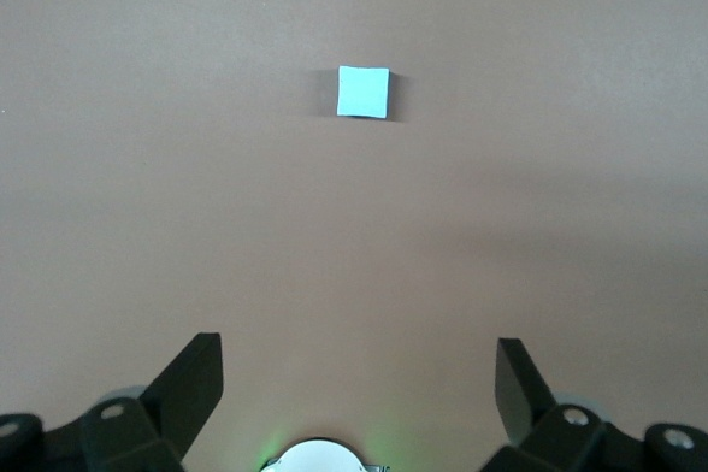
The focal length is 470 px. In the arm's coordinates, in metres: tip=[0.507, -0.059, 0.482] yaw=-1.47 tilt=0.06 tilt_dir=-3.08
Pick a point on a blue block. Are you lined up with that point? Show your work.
Blue block: pixel (363, 86)
Going straight down, the gripper lands at: (382, 181)
Error right in the picture ~ -0.021 m
Error up in the picture ~ 0.124 m
Picture right, in the arm's axes = (cos(yaw), sin(yaw)) = (cos(-1.47), sin(-1.47)) = (0.101, -0.995)
Picture up, in the arm's axes = (-sin(yaw), cos(yaw)) = (0.995, 0.101)
Move = error right * picture right + error up * picture up = -0.021 * (0.101, -0.995) + 0.124 * (0.995, 0.101) = (0.121, 0.033) m
New position = tip + move = (0.507, -0.059) + (0.121, 0.033) = (0.628, -0.026) m
Distance to move = sqrt(0.121**2 + 0.033**2) = 0.125 m
Lined up (within 0.02 m)? 0.125 >= 0.02, so no
